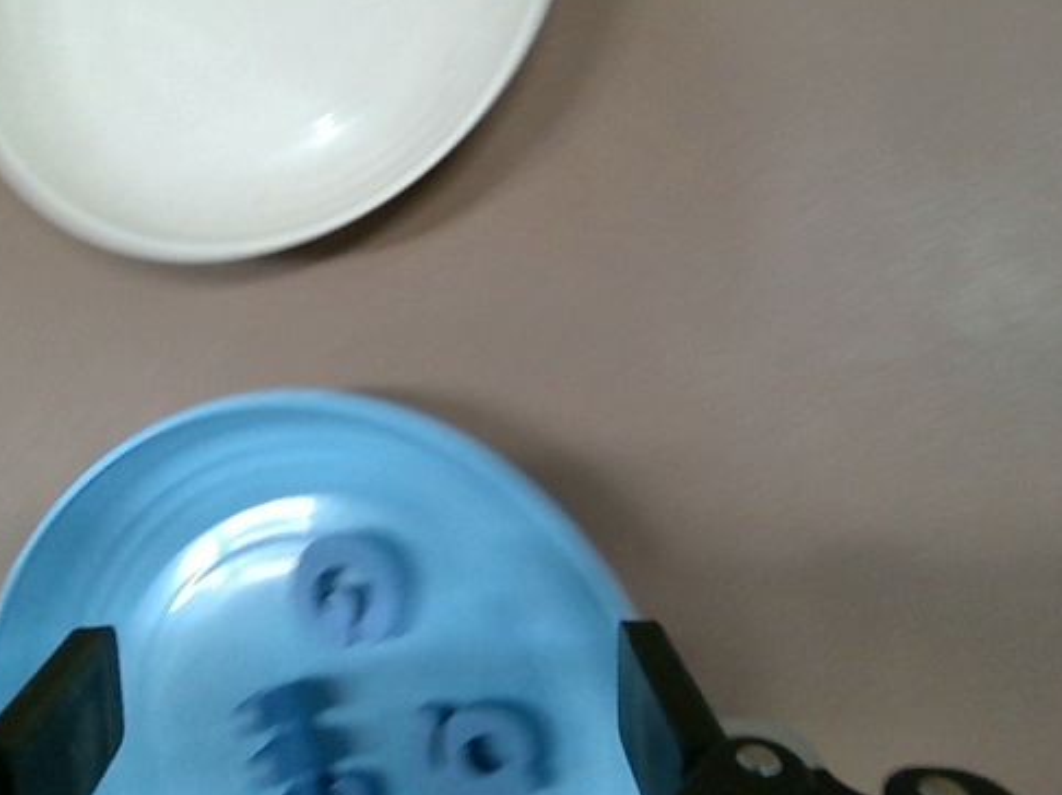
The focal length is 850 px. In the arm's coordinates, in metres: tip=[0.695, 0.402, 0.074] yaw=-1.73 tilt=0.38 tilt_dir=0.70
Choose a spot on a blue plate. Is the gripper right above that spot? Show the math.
Blue plate: pixel (175, 542)
Where the gripper would land: (454, 579)
Offset right in the image: about -0.081 m
Offset up in the image: about 0.008 m
Image right, in the arm's axes = (cos(yaw), sin(yaw)) = (cos(-1.73), sin(-1.73)) = (-0.159, -0.987)
Image up, in the arm's axes = (-sin(yaw), cos(yaw)) = (0.987, -0.159)
Move = offset right * image right + offset up * image up = -0.081 * (-0.159, -0.987) + 0.008 * (0.987, -0.159) = (0.021, 0.079) m
Goal = tip + move = (0.695, 0.402) + (0.021, 0.079) = (0.716, 0.481) m
Distance to move = sqrt(0.021^2 + 0.079^2) = 0.082 m
Lined up (within 0.02 m)? 0.082 >= 0.02, so no
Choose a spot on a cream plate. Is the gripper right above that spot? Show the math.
Cream plate: pixel (234, 12)
Where the gripper would land: (454, 579)
Offset right in the image: about -0.073 m
Offset up in the image: about 0.175 m
Image right, in the arm's axes = (cos(yaw), sin(yaw)) = (cos(-1.73), sin(-1.73)) = (-0.159, -0.987)
Image up, in the arm's axes = (-sin(yaw), cos(yaw)) = (0.987, -0.159)
Move = offset right * image right + offset up * image up = -0.073 * (-0.159, -0.987) + 0.175 * (0.987, -0.159) = (0.184, 0.044) m
Goal = tip + move = (0.695, 0.402) + (0.184, 0.044) = (0.879, 0.446) m
Distance to move = sqrt(0.184^2 + 0.044^2) = 0.189 m
Lined up (within 0.02 m)? 0.189 >= 0.02, so no
